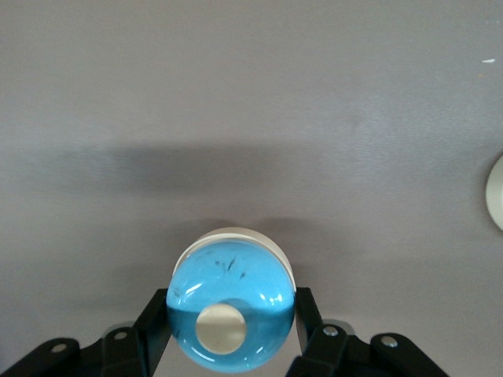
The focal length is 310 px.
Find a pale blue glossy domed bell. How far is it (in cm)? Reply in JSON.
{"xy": [231, 298], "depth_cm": 11.9}
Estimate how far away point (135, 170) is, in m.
0.19
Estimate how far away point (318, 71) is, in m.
0.18
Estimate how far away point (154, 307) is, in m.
0.13
